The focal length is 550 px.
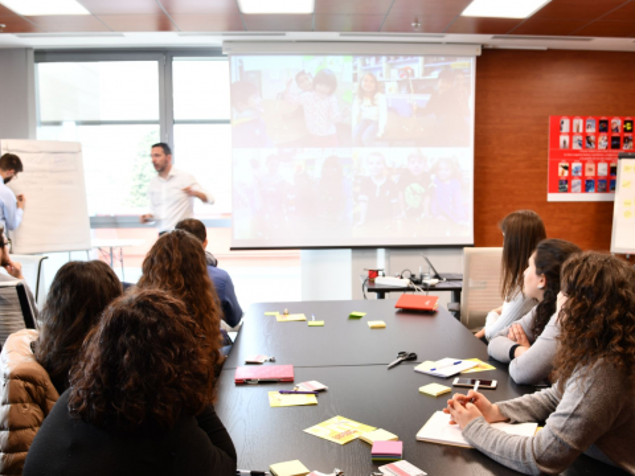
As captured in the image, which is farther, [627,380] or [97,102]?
[97,102]

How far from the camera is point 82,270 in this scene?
1.71m

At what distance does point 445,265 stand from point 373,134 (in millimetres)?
1588

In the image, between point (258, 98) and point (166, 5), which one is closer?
point (166, 5)

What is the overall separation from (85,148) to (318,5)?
3111 millimetres

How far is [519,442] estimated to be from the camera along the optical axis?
53.6 inches

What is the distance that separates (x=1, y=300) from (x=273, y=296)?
4336 millimetres

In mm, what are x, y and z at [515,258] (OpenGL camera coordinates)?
(1088, -113, -2983)

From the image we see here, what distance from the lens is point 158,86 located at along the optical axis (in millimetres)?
5933

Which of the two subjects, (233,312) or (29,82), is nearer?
(233,312)

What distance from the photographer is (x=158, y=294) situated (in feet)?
3.91

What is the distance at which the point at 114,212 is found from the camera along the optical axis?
20.0ft

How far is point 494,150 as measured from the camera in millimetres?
5882

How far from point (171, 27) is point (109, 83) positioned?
1.30m

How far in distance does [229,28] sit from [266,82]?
0.68 meters

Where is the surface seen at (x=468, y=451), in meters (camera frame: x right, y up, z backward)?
(0.40, -0.57, -1.45)

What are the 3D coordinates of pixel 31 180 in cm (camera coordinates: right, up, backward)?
(-285, 57, -549)

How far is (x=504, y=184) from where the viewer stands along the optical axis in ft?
19.4

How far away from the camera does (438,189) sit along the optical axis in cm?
574

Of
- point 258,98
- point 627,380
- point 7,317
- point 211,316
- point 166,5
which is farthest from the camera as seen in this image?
point 258,98

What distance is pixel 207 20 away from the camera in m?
4.82

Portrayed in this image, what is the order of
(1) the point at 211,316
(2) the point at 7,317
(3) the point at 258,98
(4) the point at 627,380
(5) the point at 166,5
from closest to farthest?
1. (4) the point at 627,380
2. (1) the point at 211,316
3. (2) the point at 7,317
4. (5) the point at 166,5
5. (3) the point at 258,98

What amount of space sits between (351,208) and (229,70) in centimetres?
186
